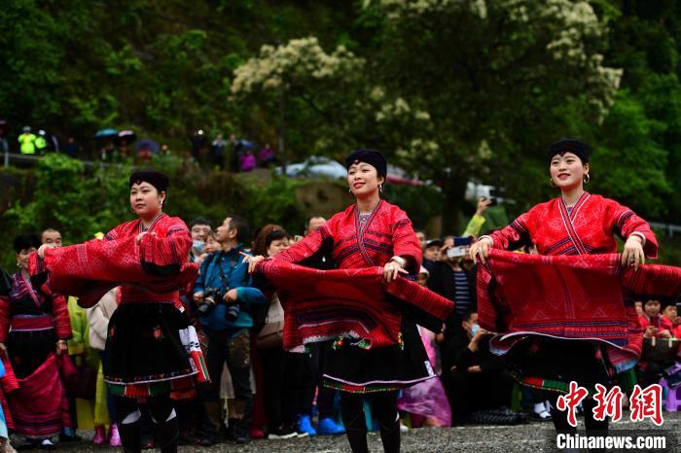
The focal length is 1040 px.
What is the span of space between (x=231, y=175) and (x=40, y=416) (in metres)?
12.7

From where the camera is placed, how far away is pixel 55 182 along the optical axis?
18266mm

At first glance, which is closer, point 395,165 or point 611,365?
point 611,365

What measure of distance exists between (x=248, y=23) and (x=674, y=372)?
2457 centimetres

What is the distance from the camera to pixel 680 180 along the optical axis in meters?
31.1

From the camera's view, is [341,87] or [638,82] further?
[638,82]

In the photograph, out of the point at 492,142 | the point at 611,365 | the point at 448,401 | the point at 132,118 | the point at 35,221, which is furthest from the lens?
the point at 132,118

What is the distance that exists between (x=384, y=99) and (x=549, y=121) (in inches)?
152

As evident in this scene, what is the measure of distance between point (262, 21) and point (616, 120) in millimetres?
12262

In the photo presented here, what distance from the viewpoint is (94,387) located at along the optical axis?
28.2 feet

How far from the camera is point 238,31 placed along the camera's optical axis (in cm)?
3256

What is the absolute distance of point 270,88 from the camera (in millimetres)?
20938

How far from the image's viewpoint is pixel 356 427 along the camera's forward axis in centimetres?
602

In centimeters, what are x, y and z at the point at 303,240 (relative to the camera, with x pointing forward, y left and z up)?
(633, 23, -9)

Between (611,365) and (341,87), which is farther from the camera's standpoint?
(341,87)

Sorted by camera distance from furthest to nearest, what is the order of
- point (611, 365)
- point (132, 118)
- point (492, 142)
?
1. point (132, 118)
2. point (492, 142)
3. point (611, 365)

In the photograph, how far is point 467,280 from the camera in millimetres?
10344

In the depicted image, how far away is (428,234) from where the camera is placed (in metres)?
22.3

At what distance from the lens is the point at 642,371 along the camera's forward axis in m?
10.7

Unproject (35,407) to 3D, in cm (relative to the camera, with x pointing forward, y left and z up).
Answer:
(826, 243, -144)

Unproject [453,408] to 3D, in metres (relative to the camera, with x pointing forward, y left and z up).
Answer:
(9.93, -1.09, -1.75)

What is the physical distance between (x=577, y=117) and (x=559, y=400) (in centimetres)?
1837

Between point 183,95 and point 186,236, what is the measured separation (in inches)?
912
